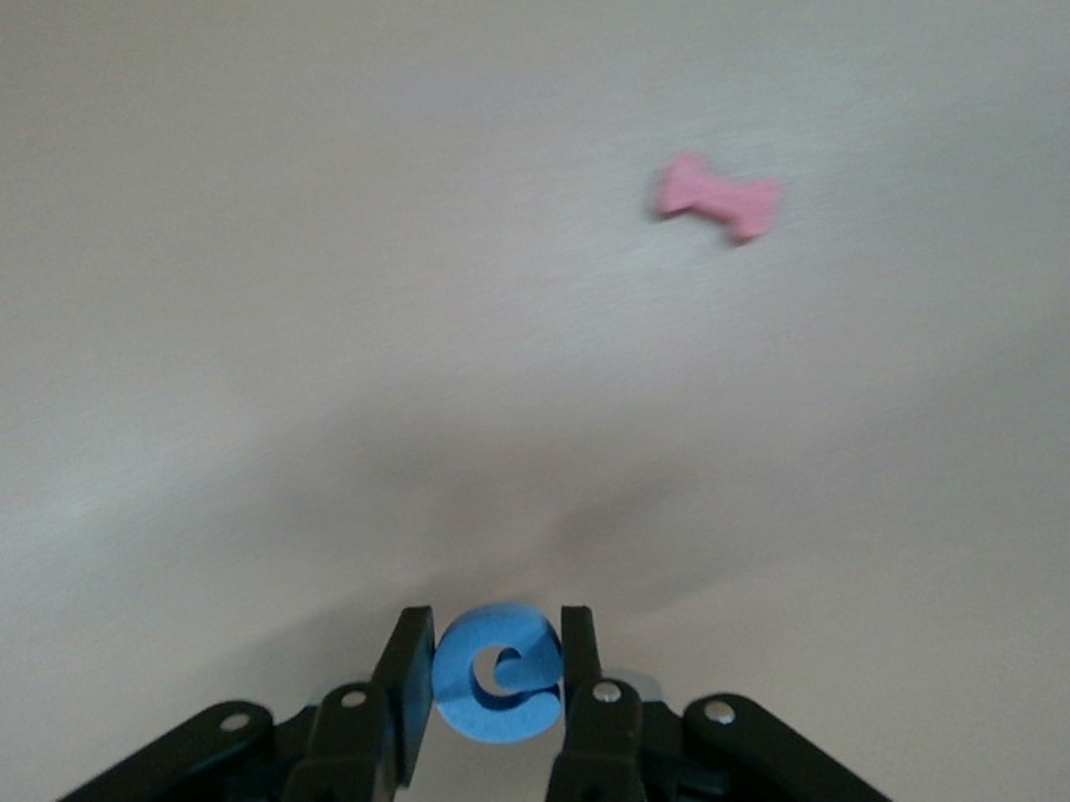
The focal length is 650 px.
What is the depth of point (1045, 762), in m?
0.199
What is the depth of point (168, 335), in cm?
19.5
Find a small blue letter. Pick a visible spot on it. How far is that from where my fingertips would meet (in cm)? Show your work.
Where the fingertips would meet: at (495, 639), depth ≈ 16.4 cm
Small blue letter: at (495, 672), depth ≈ 14.9 cm
Forward = object depth − fingertip depth = 14.9 − 16.4 = -1.5 cm
Right of the fingertips ≈ 0.1 cm
Down from the fingertips ≈ 0.2 cm
Straight-line distance = √(forward² + right² + down²) = √((-1.5)² + 0.1² + 0.2²) = 1.5 cm
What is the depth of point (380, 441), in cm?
19.6
